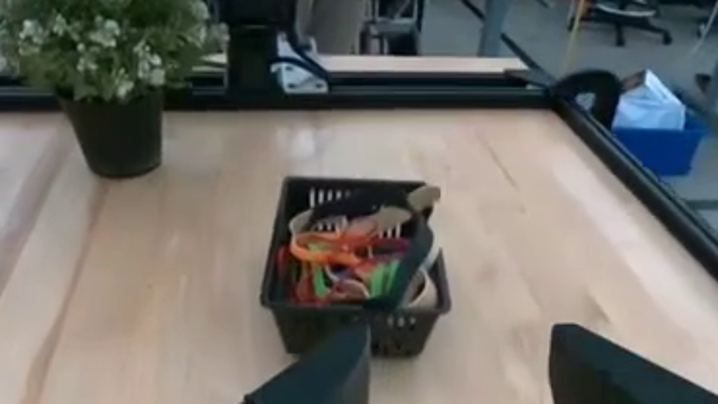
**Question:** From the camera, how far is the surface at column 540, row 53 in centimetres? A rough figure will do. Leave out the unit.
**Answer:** 364

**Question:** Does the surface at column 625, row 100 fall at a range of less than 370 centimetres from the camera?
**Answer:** yes

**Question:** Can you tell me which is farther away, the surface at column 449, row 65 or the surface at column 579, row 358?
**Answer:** surface at column 449, row 65

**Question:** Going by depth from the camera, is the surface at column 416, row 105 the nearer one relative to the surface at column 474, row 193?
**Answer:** no

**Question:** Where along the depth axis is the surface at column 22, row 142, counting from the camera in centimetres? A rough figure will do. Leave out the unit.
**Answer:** 63

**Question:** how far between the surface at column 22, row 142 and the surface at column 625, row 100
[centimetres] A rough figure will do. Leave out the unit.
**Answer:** 234

